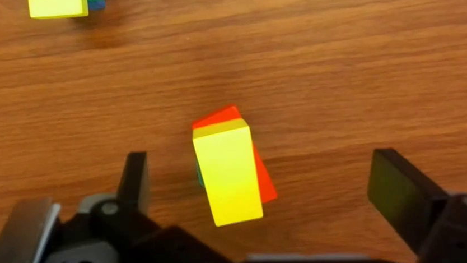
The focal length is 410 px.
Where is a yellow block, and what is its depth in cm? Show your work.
Location: (230, 174)
Opposite edges: (203, 177), (255, 167)
Size in the image = √((255 - 203)² + (177 - 167)²) = 53 px
True size ≈ 3.1 cm
Distance = focal length × true size / size in the image = 410 × 3.1 / 53 = 24.0 cm
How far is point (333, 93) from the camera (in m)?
0.31
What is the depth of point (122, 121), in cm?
31.3
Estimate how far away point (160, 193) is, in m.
0.33
